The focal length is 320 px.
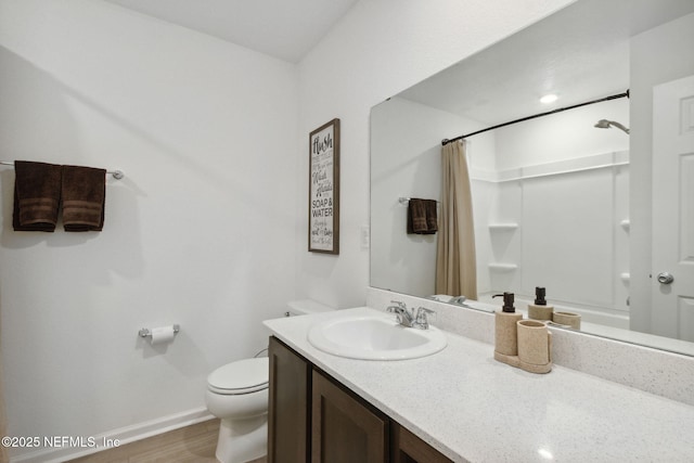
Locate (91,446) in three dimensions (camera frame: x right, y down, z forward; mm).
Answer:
(-1423, 1197, 1760)

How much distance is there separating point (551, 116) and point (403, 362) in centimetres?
90

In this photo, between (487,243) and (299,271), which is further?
(299,271)

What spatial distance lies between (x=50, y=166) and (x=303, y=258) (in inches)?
60.5

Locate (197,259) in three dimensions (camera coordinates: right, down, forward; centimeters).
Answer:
(-100, 19, 211)

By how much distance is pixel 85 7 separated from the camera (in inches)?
70.1

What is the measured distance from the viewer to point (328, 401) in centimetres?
95

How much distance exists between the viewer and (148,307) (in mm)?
1943

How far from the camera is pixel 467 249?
1.26 metres

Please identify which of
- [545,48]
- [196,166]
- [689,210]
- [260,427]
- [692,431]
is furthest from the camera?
[196,166]

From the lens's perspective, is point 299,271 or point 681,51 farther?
point 299,271

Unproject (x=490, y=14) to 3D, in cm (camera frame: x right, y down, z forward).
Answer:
(52, -79, 114)

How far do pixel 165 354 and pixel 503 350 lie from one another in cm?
197

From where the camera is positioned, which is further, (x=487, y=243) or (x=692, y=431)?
(x=487, y=243)

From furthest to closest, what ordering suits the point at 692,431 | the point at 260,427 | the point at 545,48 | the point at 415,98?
the point at 260,427
the point at 415,98
the point at 545,48
the point at 692,431

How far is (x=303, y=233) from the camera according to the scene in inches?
97.5

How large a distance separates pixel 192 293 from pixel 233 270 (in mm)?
297

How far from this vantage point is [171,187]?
2029mm

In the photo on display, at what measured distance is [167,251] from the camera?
201 cm

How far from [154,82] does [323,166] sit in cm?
117

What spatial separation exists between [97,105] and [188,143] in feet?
1.62

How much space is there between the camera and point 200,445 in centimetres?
183

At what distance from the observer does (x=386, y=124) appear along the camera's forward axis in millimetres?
1620
